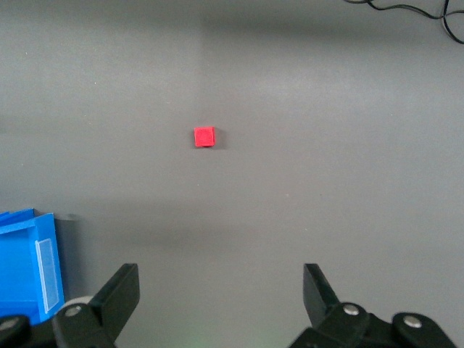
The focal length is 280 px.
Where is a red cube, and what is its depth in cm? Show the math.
Position in the image: (205, 138)
Opposite edges: (204, 126), (205, 146)
Span in the image = sqrt((205 - 204)**2 + (146 - 126)**2) = 20 px
Physical span ~ 3.9 cm
Distance = focal length * physical span / span in the image = 280 * 3.9 / 20 = 54.6 cm
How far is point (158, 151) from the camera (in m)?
0.585
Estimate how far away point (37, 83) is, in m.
0.578
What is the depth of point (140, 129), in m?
0.580
